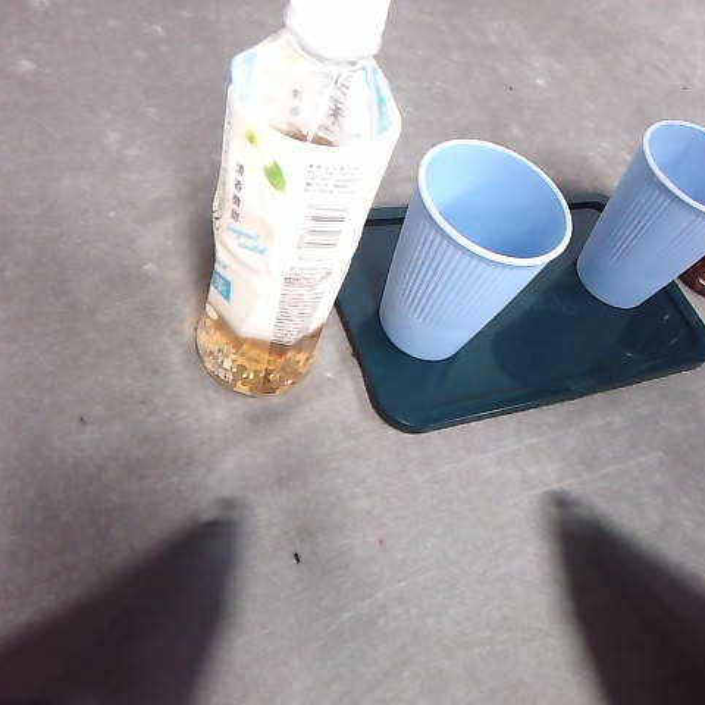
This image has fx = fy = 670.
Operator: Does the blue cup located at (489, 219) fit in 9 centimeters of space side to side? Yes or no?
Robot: yes
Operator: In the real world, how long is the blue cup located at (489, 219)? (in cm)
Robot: 11.7
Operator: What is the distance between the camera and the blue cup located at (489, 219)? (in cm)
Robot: 37.8
